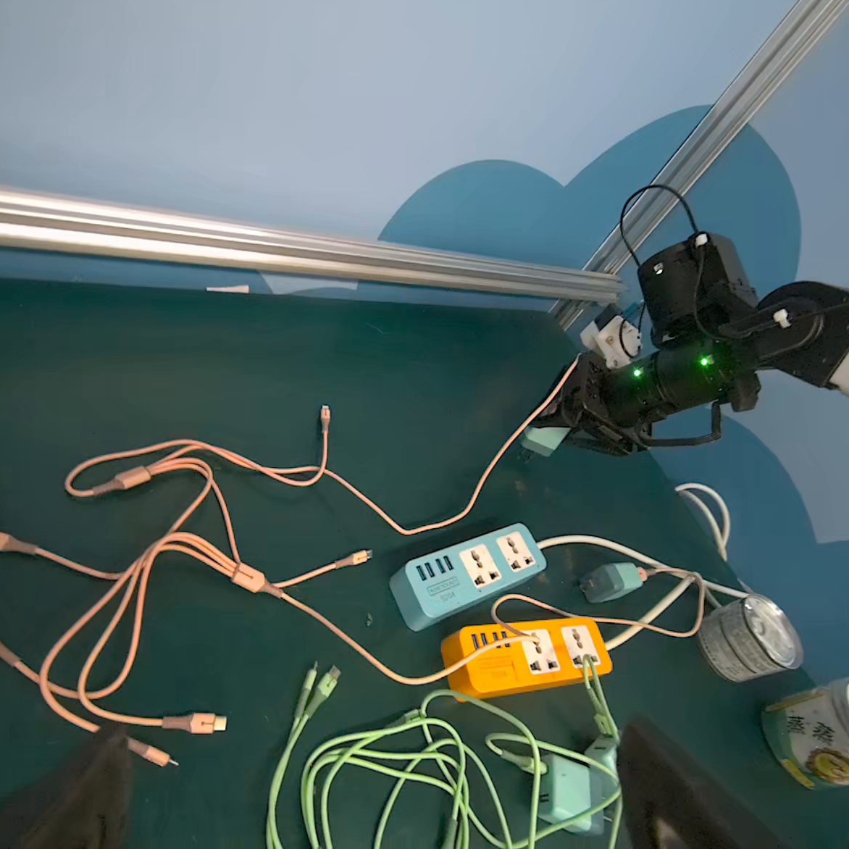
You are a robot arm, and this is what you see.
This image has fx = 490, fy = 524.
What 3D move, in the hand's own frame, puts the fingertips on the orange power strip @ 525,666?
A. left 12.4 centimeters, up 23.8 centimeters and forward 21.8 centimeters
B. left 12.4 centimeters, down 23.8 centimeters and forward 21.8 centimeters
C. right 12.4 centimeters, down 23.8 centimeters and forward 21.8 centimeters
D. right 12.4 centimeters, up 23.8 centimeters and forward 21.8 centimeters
C.
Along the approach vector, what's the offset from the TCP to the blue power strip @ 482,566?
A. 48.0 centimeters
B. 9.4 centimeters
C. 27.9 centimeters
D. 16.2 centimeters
C.
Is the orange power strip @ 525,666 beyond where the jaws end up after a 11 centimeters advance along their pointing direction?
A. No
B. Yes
B.
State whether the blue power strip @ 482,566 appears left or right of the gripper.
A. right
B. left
A.
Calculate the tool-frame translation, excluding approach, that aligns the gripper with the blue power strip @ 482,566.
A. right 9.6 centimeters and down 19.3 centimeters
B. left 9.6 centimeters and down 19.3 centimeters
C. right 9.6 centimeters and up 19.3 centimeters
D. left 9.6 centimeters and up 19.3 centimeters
A.
